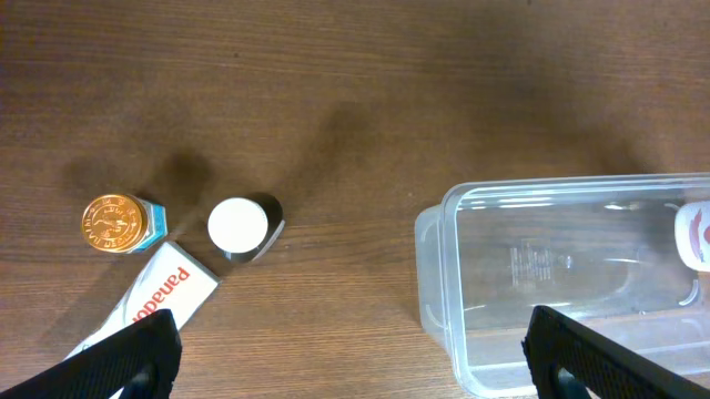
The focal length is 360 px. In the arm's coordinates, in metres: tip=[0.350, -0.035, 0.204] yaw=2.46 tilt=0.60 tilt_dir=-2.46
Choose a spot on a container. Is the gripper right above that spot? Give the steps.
Container: at (124, 225)
Spot straight below the gripper: (319, 272)
Error right in the picture ≈ -0.132 m
Error up in the picture ≈ 0.034 m
Picture right, in the arm's axes = (cos(yaw), sin(yaw)) = (cos(2.46), sin(2.46)) = (-0.777, 0.630)
Picture up, in the arm's axes = (-sin(yaw), cos(yaw)) = (-0.630, -0.777)
Move = error right × picture right + error up × picture up = -0.132 × (-0.777, 0.630) + 0.034 × (-0.630, -0.777) = (0.081, -0.110) m
Goal = tip + move = (0.350, -0.035) + (0.081, -0.110) = (0.431, -0.145) m
Length of the move = √(0.081² + (-0.110)²) = 0.137 m
Lined up (within 0.02 m)? 0.137 ≥ 0.02, so no
